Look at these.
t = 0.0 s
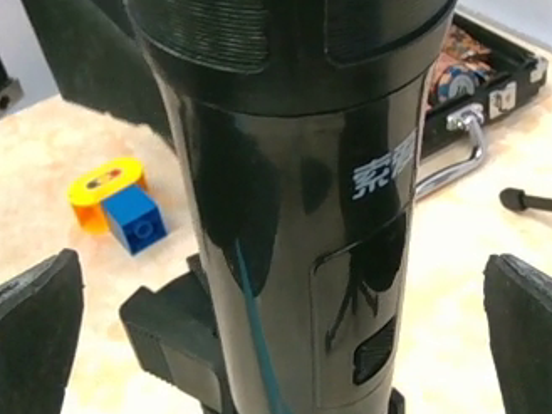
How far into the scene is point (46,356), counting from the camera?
about 12.9 cm
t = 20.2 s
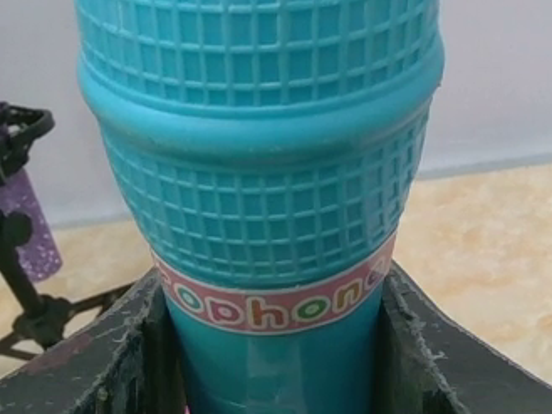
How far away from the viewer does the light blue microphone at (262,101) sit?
about 7.2 cm
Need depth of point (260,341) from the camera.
about 10.0 cm
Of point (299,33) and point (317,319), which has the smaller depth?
point (299,33)
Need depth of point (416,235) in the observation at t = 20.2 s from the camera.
about 58.5 cm
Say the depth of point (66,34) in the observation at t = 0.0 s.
about 25.6 cm
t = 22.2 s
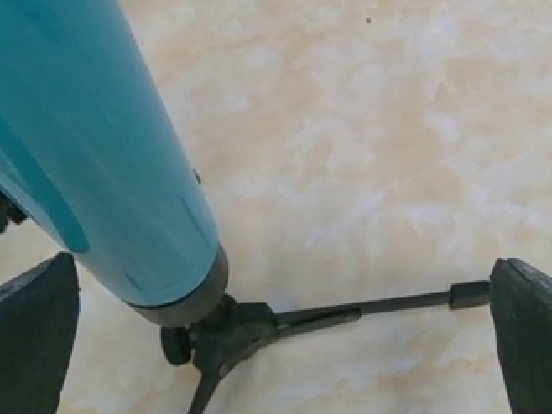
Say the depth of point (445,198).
about 38.0 cm
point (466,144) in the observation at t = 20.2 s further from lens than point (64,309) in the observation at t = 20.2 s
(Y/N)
Y
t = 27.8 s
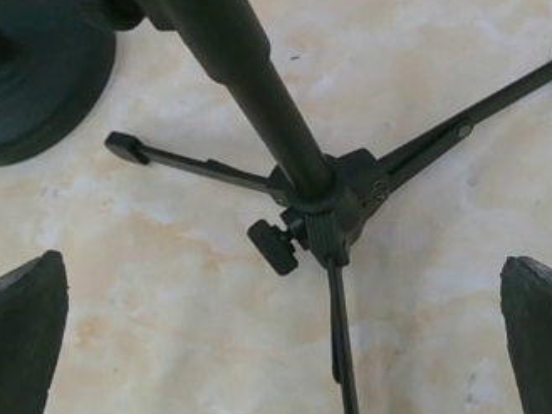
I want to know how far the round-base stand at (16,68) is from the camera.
about 36.5 cm
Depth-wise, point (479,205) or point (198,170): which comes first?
point (479,205)
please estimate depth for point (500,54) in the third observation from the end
about 59.9 cm
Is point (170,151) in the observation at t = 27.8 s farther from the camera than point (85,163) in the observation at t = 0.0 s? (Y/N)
N
